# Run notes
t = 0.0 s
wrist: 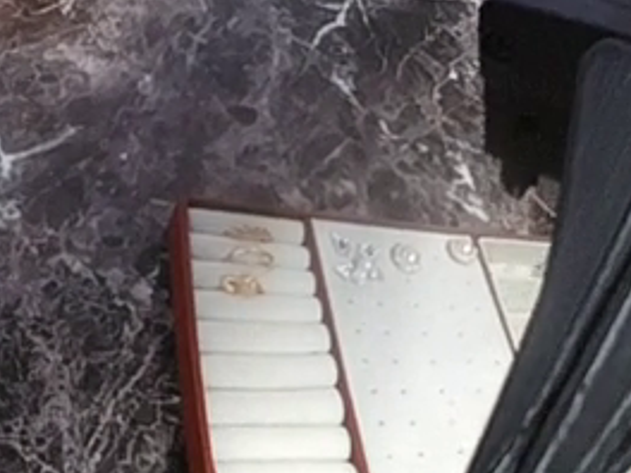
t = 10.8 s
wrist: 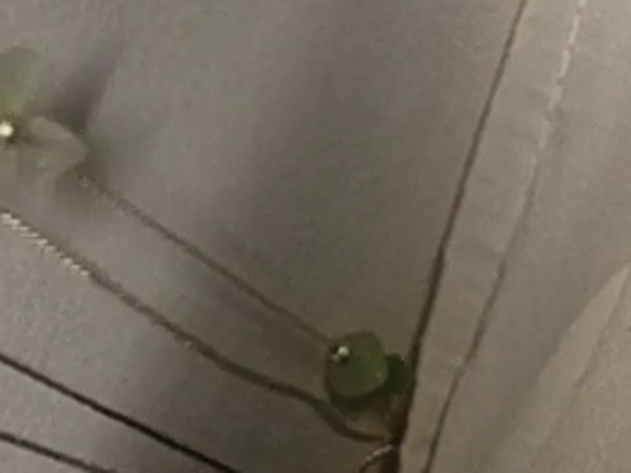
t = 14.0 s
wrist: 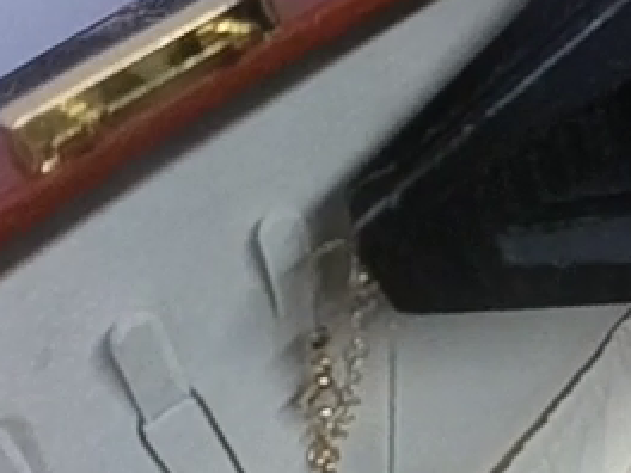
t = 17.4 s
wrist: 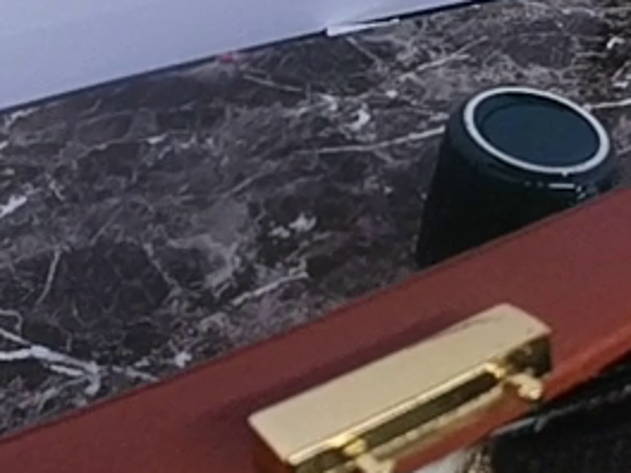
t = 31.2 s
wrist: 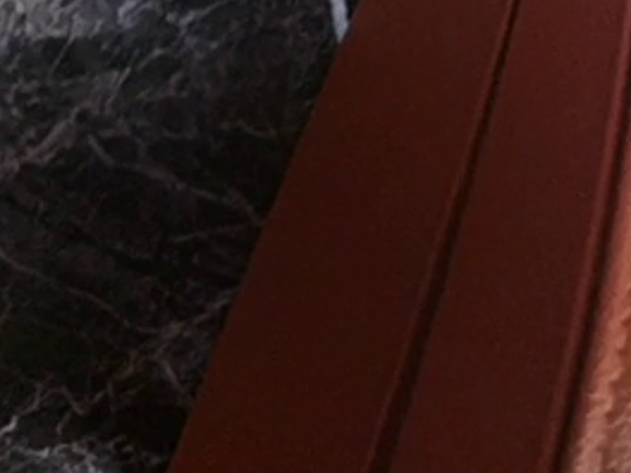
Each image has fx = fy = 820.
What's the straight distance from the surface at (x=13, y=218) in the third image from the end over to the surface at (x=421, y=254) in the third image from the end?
1.9 inches

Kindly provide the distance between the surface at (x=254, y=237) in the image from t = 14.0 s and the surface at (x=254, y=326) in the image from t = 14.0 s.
0.6 inches

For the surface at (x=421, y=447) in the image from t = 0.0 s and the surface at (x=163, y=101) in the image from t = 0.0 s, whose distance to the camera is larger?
The surface at (x=163, y=101) in the image from t = 0.0 s

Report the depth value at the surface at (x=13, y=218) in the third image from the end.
3.1 inches

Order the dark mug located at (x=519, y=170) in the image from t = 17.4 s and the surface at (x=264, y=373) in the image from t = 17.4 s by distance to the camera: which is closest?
The surface at (x=264, y=373) in the image from t = 17.4 s

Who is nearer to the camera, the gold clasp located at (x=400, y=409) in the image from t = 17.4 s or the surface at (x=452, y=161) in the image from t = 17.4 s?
The gold clasp located at (x=400, y=409) in the image from t = 17.4 s

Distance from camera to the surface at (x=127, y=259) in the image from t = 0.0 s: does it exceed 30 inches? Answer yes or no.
No

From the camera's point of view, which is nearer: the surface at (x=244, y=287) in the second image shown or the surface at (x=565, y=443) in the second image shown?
The surface at (x=244, y=287) in the second image shown

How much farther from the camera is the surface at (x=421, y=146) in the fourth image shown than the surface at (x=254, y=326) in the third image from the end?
14.8 inches

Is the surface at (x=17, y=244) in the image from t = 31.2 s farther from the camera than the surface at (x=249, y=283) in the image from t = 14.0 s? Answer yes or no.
Yes

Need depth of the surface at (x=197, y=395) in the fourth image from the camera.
3.5 inches

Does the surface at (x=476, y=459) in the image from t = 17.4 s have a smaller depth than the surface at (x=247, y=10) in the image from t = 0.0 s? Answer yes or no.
Yes

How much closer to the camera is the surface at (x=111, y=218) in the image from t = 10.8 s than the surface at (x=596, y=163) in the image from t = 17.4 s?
10.7 inches

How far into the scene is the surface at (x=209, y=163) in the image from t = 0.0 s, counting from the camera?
16.0 inches

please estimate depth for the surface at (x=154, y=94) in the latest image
6.3 inches

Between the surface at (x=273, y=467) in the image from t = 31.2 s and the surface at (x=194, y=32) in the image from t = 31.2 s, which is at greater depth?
The surface at (x=194, y=32) in the image from t = 31.2 s

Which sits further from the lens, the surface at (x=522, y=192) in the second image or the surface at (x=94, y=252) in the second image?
The surface at (x=522, y=192) in the second image

